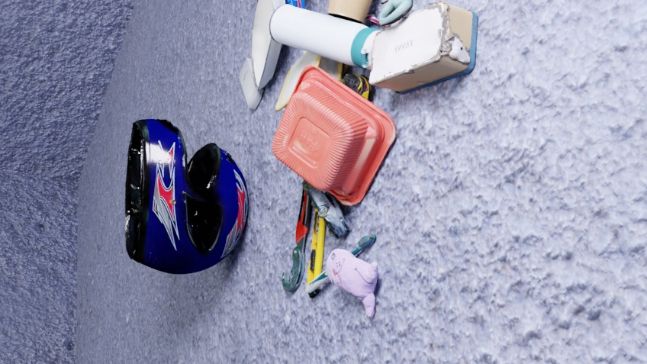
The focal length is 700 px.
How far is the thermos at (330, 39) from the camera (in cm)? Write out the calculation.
Opposite edges: (270, 20), (370, 47)
Actual size across the view ~ 16.2 cm
Size in pixels = sqrt((370 - 270)**2 + (47 - 20)**2) = 104 px
Distance = focal length * actual size / size in pixels = 700 * 16.2 / 104 = 109.0 cm
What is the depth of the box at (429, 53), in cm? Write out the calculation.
Opposite edges: (368, 68), (476, 36)
Actual size across the view ~ 15.3 cm
Size in pixels = sqrt((476 - 368)**2 + (68 - 36)**2) = 113 px
Distance = focal length * actual size / size in pixels = 700 * 15.3 / 113 = 94.8 cm
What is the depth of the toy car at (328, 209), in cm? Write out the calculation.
Opposite edges: (303, 181), (345, 236)
Actual size across the view ~ 11.0 cm
Size in pixels = sqrt((345 - 303)**2 + (236 - 181)**2) = 69 px
Distance = focal length * actual size / size in pixels = 700 * 11.0 / 69 = 111.6 cm
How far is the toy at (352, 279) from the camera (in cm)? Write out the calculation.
Opposite edges: (327, 259), (375, 305)
Actual size across the view ~ 9.6 cm
Size in pixels = sqrt((375 - 327)**2 + (305 - 259)**2) = 66 px
Distance = focal length * actual size / size in pixels = 700 * 9.6 / 66 = 101.8 cm
